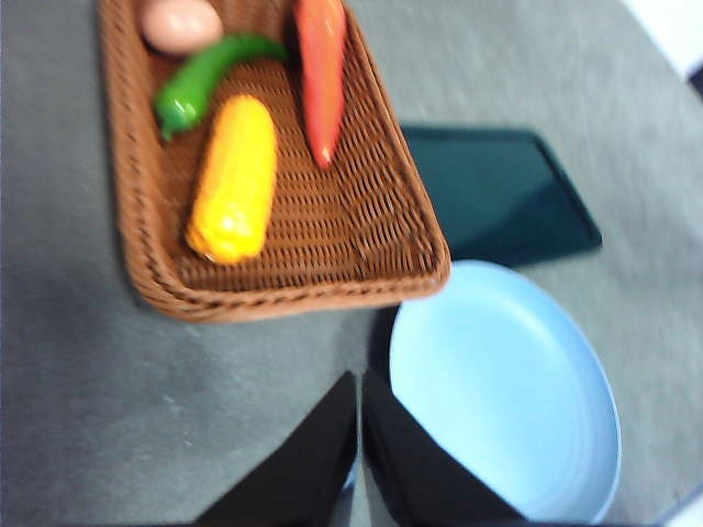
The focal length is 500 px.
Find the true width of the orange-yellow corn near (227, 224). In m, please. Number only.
0.043

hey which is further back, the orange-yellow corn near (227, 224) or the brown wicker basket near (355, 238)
brown wicker basket

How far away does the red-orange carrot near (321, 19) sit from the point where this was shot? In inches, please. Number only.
15.5

